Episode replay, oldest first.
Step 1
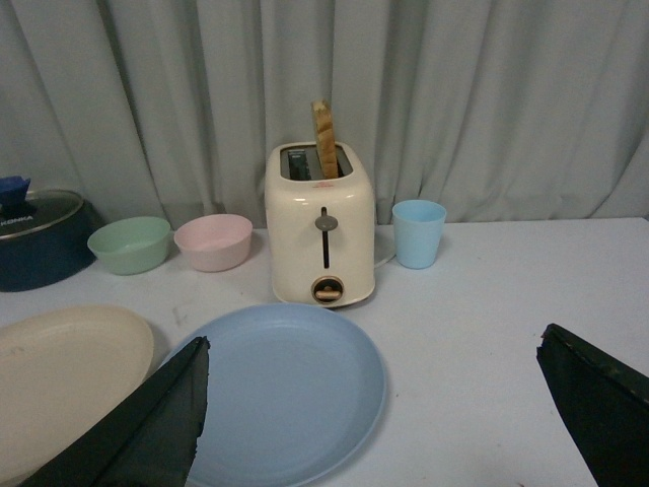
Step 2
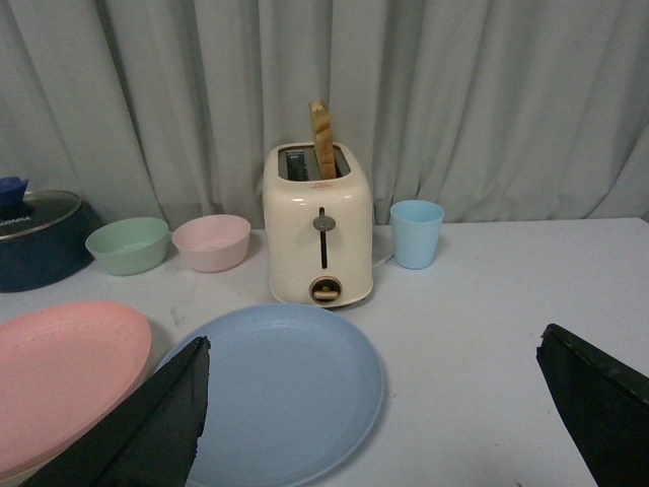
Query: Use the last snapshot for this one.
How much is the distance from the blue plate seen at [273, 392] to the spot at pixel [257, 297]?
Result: 6.6 inches
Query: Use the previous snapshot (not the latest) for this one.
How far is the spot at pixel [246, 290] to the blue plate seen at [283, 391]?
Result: 7.5 inches
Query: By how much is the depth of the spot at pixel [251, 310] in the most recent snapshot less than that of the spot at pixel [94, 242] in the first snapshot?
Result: 4.5 inches
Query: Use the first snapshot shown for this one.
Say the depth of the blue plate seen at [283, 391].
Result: 15.8 inches
